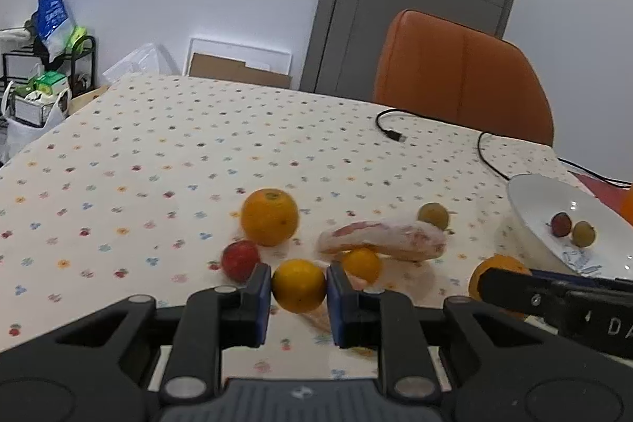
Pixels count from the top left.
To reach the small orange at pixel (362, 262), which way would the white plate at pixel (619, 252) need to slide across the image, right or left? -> left
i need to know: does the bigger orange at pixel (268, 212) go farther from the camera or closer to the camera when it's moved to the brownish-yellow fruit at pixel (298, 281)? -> closer
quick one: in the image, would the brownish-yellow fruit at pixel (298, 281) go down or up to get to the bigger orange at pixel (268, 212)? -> up
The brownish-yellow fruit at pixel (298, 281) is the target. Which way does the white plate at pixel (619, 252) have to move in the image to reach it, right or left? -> left
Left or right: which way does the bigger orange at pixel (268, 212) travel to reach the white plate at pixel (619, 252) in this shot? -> right
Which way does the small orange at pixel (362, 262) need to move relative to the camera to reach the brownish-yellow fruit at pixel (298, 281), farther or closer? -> closer
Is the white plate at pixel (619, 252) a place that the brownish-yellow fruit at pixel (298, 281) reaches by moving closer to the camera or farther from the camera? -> farther
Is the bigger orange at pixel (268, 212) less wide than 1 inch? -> No
